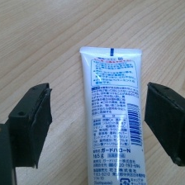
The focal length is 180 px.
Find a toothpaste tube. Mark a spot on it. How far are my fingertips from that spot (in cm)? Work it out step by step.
Where the fingertips would meet: at (95, 97), depth ≈ 11.4 cm
Toothpaste tube: at (113, 111), depth ≈ 13.7 cm
Ahead = object depth - fingertip depth = 13.7 - 11.4 = 2.3 cm
Right of the fingertips ≈ 1.6 cm
Down from the fingertips ≈ 1.2 cm
Straight-line distance = sqrt(ahead^2 + right^2 + down^2) = sqrt(2.3^2 + 1.6^2 + 1.2^2) = 3.0 cm
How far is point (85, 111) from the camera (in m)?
0.153
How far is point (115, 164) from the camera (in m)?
0.117
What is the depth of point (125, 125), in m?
0.130
